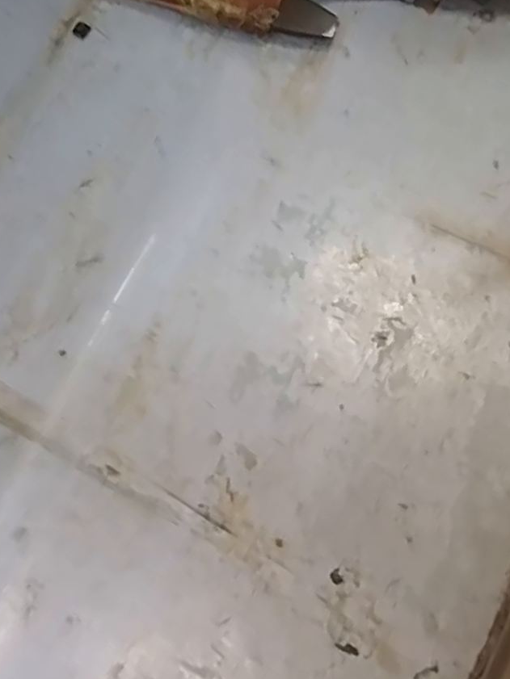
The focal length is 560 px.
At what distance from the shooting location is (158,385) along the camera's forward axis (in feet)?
0.895

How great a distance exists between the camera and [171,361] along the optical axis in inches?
10.85

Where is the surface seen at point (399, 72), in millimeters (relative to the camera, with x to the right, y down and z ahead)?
(79, -147, 296)

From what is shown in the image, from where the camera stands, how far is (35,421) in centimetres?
27.0

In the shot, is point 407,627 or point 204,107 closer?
point 407,627

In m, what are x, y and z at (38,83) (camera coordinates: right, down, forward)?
(-0.119, -0.141, 0.299)

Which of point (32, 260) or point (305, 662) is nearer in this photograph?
point (305, 662)

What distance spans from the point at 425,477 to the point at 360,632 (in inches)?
2.85

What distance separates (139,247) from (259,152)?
8.1 cm

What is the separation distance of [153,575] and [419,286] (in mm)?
183

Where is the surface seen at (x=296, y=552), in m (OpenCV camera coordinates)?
(0.019, 0.096, 0.260)

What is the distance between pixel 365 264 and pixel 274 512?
12.7 centimetres

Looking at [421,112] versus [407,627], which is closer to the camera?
[407,627]

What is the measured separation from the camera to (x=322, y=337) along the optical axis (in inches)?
10.79

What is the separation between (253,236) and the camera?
0.283m

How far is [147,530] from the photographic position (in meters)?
0.263

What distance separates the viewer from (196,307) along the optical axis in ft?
0.916

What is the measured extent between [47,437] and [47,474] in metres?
0.017

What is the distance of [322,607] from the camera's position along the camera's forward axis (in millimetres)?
256

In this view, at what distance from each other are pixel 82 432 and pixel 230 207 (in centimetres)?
13.3

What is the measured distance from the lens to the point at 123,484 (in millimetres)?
267
